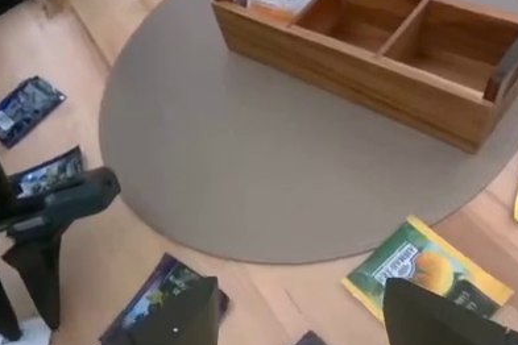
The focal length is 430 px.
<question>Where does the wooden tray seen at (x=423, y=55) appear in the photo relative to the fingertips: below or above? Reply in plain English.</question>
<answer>The wooden tray seen at (x=423, y=55) appears above the fingertips in the photo.</answer>
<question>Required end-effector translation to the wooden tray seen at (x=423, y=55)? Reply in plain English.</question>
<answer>Head 0.111 m to the right, 0.061 m up and 0.263 m forward.</answer>
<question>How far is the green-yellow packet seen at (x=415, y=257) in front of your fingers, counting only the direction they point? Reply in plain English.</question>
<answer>Approx. 0.149 m.</answer>
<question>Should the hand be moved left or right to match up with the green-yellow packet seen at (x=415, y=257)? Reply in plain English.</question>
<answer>Looks like right.</answer>
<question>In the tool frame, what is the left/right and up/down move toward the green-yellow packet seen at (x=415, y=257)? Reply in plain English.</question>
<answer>To center the green-yellow packet seen at (x=415, y=257) on the tool axis, the gripper moves 0.083 m to the right and 0.059 m down.</answer>
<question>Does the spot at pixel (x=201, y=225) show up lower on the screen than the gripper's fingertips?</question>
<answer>No.</answer>
